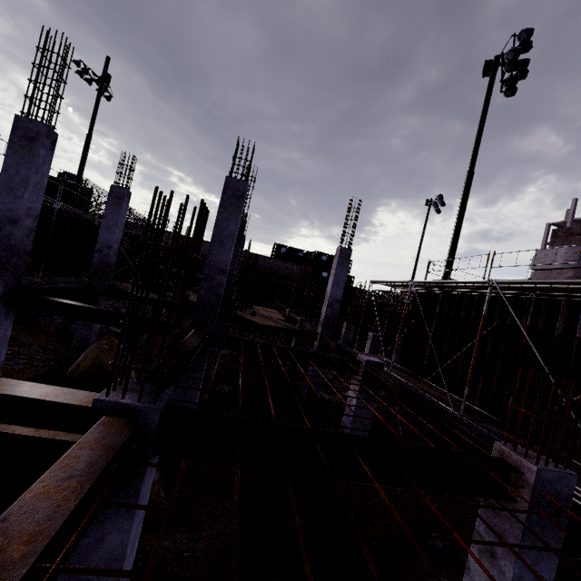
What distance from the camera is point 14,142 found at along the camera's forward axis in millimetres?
6883

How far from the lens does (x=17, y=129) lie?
688cm

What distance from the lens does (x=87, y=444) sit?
89.8 inches

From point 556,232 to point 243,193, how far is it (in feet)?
43.6

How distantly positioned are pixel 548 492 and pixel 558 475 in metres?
0.24

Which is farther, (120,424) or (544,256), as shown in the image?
(544,256)

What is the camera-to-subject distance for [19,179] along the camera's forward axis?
692 cm

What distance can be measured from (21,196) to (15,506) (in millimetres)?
7993

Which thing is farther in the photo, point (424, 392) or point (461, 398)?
point (461, 398)

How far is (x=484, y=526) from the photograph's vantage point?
3.96 m

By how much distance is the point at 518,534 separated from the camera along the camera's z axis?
3533mm

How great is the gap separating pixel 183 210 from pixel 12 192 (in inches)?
278

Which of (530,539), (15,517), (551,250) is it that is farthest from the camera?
(551,250)

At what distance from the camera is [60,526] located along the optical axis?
5.17 ft

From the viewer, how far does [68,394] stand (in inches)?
116

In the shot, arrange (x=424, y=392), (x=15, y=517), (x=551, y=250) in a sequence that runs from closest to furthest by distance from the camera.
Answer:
(x=15, y=517) < (x=424, y=392) < (x=551, y=250)

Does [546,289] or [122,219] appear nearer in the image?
[546,289]

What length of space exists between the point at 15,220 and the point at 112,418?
278 inches

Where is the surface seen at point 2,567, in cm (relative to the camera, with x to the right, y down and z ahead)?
(-132, 127, 133)

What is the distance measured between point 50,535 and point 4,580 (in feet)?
0.79

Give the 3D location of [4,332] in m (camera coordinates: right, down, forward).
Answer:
(-7.20, 1.06, 7.33)

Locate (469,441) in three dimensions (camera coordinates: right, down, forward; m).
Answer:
(2.83, 2.38, 4.58)

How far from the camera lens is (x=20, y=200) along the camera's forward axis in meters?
6.94
